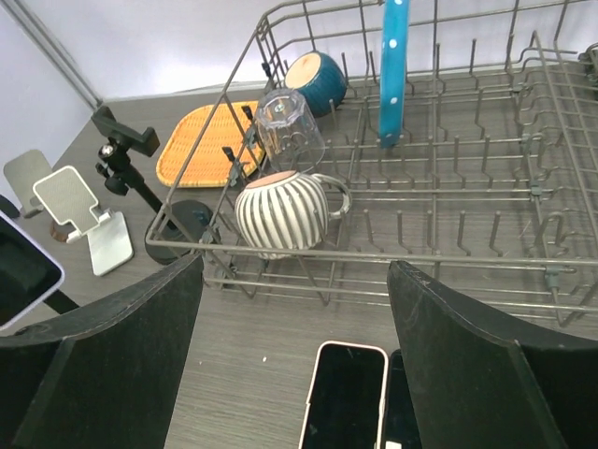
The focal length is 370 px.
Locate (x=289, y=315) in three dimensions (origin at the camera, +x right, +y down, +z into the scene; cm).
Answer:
(-1.3, 10.9, 43.7)

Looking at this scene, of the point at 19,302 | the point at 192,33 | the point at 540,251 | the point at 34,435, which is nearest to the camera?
the point at 34,435

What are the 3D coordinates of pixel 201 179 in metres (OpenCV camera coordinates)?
(-0.160, -0.073, 0.591)

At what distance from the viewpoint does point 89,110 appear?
2.998 ft

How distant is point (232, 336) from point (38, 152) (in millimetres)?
442

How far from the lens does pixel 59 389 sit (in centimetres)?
6.3

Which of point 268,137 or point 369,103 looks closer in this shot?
point 268,137

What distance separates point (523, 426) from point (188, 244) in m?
0.294

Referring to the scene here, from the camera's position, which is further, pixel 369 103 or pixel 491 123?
pixel 369 103

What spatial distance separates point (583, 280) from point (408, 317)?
35.3cm

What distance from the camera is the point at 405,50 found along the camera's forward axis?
372 mm

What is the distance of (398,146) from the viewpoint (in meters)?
0.538

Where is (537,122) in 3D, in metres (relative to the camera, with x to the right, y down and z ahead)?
(0.328, -0.141, 0.501)

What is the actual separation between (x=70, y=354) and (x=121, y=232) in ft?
1.869

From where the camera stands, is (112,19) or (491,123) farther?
(112,19)

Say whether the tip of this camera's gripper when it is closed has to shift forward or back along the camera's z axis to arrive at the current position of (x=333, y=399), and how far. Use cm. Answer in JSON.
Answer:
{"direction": "forward", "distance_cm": 21.3}

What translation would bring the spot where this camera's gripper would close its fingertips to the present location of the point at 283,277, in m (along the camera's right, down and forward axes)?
(-0.017, 0.043, 0.275)

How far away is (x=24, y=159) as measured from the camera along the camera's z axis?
1.891 ft

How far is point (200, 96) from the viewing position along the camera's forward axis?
0.769m

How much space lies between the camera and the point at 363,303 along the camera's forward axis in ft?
1.383

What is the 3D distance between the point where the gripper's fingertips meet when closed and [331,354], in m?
0.270

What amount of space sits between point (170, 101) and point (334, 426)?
711mm

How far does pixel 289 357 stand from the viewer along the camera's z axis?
408 mm

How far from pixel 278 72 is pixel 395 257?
56.1cm

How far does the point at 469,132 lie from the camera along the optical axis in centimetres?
52.1

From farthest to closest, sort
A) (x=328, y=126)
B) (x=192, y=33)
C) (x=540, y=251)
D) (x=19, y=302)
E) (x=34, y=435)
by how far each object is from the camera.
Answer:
(x=192, y=33) → (x=328, y=126) → (x=540, y=251) → (x=19, y=302) → (x=34, y=435)

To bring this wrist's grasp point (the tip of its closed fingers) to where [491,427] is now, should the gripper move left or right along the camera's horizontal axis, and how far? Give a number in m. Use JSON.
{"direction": "right", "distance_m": 0.041}
